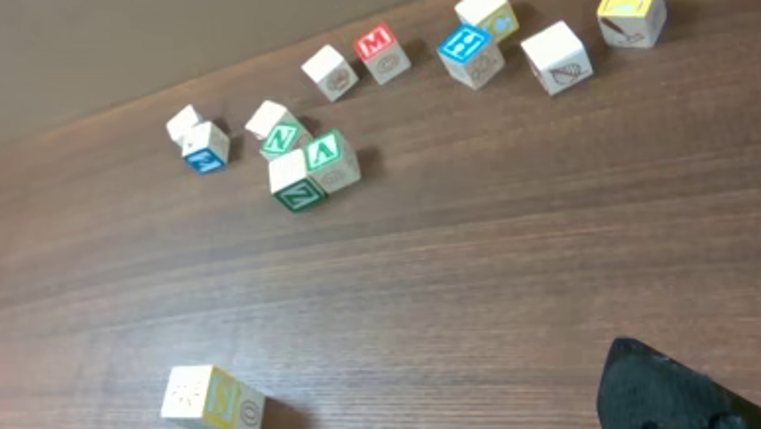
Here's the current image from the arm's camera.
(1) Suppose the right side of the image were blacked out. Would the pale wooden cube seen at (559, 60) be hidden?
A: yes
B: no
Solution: A
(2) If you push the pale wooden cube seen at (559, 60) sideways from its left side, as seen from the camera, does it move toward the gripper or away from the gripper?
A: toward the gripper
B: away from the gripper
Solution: B
